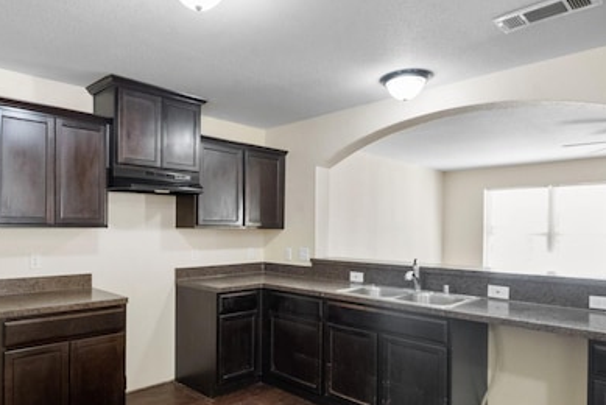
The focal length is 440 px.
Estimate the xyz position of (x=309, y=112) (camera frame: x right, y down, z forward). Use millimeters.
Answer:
(29, -839, 4287)

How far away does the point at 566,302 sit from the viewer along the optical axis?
118 inches

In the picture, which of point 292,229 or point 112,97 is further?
point 292,229

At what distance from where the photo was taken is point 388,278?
3868 millimetres

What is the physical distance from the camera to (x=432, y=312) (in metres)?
2.90

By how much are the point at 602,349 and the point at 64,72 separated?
362cm

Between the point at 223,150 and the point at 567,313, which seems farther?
the point at 223,150

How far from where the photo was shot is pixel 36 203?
107 inches

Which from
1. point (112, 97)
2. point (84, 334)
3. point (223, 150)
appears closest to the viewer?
point (84, 334)

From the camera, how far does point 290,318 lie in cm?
374

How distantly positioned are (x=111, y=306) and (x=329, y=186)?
2.61m

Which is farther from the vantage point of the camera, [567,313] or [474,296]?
[474,296]

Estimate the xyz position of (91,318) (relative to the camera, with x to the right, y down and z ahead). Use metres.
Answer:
(-1.40, 0.76, 2.68)

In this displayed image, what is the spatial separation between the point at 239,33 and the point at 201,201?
5.58 ft

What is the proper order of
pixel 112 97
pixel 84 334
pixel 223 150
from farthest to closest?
pixel 223 150
pixel 112 97
pixel 84 334

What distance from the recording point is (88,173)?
2977 mm

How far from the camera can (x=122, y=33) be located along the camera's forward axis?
96.9 inches

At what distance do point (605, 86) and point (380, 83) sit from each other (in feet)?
4.40

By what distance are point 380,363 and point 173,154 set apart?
222cm

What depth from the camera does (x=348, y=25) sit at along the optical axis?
8.37 feet

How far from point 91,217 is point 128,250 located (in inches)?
26.4

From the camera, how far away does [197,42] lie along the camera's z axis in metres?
2.64

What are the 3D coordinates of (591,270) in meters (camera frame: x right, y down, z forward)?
(4.27, 1.06, 7.27)
